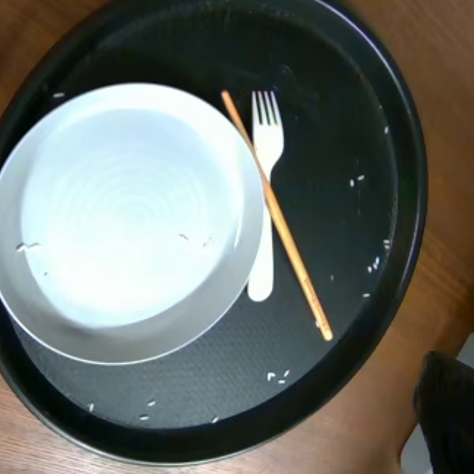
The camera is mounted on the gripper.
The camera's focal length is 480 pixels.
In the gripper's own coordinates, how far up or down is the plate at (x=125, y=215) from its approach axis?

Down: 7.2 cm.

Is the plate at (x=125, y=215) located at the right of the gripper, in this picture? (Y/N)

N.

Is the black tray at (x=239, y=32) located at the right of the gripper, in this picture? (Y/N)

Y.

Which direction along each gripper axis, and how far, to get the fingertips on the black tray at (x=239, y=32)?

Right: 3.3 cm / up: 3.9 cm / forward: 27.6 cm.

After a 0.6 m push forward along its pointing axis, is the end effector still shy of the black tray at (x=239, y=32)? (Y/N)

N.

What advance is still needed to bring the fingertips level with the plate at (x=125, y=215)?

Roughly 21.7 cm.

